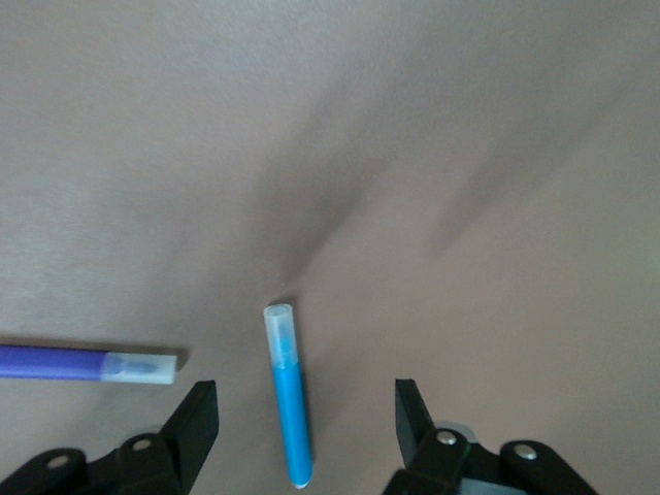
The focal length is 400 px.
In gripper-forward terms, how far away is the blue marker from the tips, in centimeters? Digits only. 6.5
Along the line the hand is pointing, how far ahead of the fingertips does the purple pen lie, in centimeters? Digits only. 3.7
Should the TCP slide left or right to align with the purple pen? left
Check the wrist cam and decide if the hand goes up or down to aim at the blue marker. down
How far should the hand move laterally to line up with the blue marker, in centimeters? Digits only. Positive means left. 1.4
